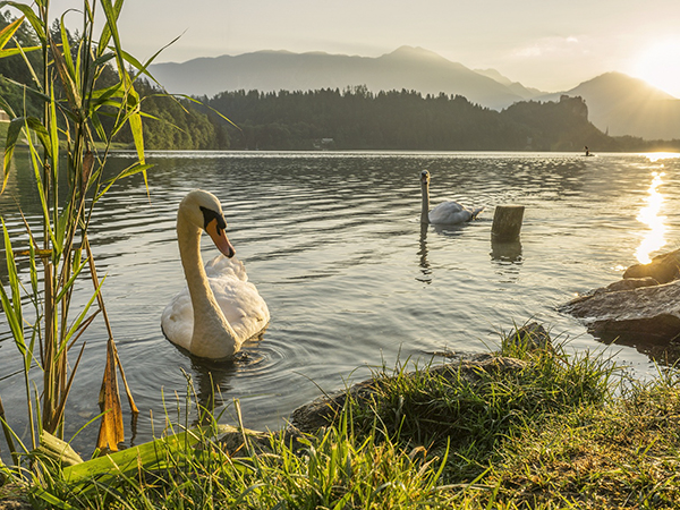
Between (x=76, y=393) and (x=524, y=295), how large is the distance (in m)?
6.41

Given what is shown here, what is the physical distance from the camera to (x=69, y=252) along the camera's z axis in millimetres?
2702

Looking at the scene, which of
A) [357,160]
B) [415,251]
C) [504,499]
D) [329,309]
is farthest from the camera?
[357,160]

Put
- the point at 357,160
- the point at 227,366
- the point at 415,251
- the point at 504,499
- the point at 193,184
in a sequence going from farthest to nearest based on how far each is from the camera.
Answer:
the point at 357,160 > the point at 193,184 > the point at 415,251 > the point at 227,366 > the point at 504,499

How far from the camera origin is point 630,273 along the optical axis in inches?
342

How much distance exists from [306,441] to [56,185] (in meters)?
1.81

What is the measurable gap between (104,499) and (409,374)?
2.15 m

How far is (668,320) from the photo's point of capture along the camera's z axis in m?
6.01

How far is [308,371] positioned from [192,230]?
1.94m

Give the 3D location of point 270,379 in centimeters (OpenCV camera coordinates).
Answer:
(-71, 127, 529)

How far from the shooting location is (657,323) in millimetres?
6129

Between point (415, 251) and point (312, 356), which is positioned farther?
point (415, 251)

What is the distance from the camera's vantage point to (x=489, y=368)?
3.84 meters

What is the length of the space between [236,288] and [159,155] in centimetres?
7932

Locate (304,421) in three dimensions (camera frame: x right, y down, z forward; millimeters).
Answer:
(-264, 1227, 3835)

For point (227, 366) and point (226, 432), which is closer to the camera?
point (226, 432)

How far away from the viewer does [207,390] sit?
16.9 feet

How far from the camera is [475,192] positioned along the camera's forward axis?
2770 cm

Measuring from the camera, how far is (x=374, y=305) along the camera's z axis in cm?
783

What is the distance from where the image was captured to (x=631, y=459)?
2524 mm

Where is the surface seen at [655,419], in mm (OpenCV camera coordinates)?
(1788, 934, 2936)

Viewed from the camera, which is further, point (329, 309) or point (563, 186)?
point (563, 186)

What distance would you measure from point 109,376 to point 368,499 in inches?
79.1
